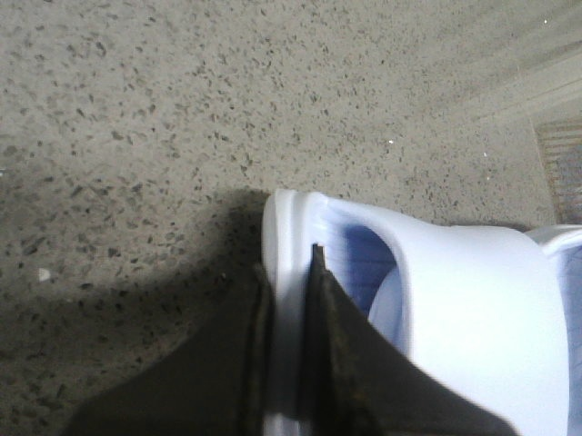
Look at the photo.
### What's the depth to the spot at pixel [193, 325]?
13 cm

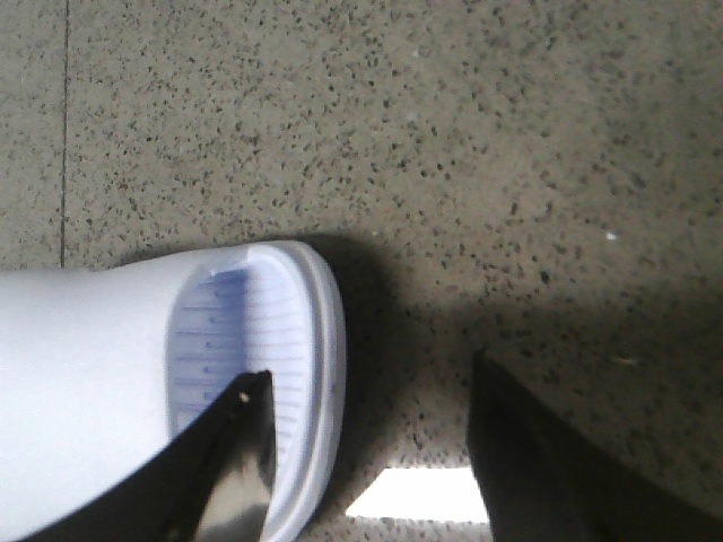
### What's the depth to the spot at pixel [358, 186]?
19 cm

